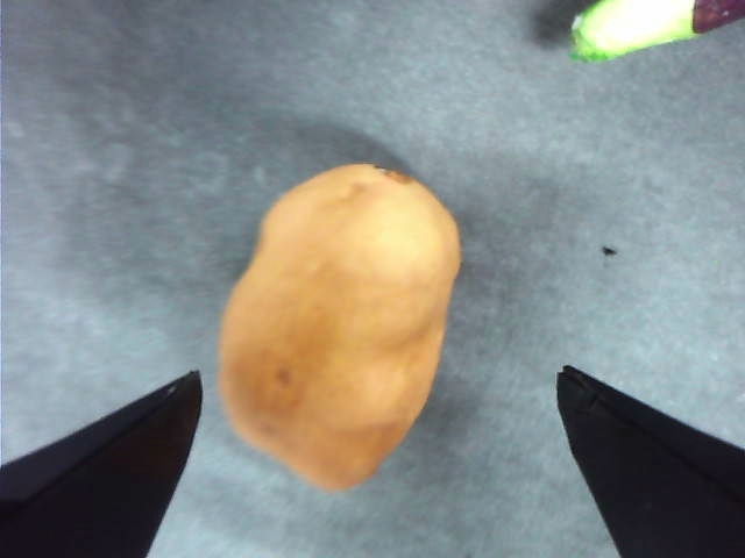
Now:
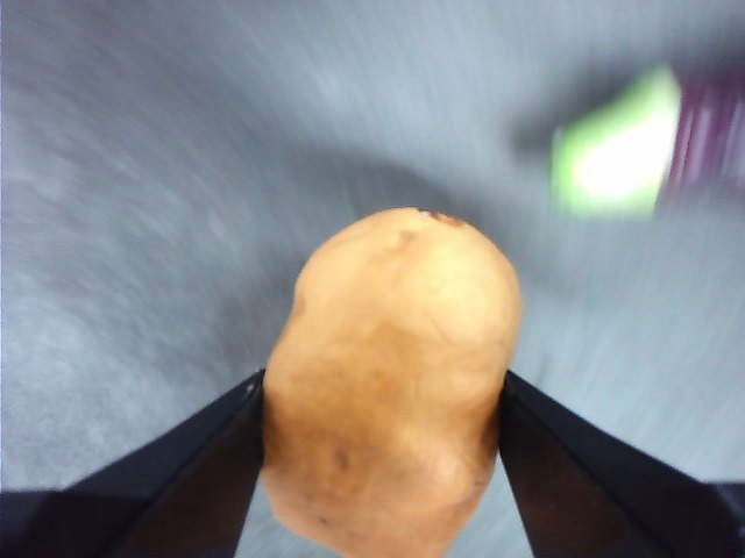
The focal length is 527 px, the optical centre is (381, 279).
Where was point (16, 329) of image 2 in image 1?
[109, 305]
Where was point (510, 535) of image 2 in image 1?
hidden
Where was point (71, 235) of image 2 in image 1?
[132, 208]
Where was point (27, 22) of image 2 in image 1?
[45, 17]
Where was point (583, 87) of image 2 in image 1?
out of view
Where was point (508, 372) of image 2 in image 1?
on the gripper
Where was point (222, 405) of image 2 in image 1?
on the gripper
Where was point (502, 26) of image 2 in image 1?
out of view
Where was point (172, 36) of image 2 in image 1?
out of view
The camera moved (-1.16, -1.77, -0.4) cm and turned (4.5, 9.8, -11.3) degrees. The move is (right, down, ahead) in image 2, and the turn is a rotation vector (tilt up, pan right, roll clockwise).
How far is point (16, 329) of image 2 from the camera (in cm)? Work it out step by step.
In image 1: (109, 305)
Lens distortion: small
With the camera's turn undone = (109, 305) rotated by (-4.5, -9.8, 11.3) degrees = (-22, 282)
Disparity in y = 282 - 329 = -47 px
Pixels from centre = 282 - 279 = 3 px
Depth = (focal length · move down - pixels from centre · move ahead) / disparity = (527 · (-1.77) - 3 · (-0.4)) / (-47) = (-932.79 - (-1.2)) / (-47) = -931.59 / (-47) = 19.8 cm
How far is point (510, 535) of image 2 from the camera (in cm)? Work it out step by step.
In image 1: hidden, so can't triangulate
Depth ≈ 18.6 cm
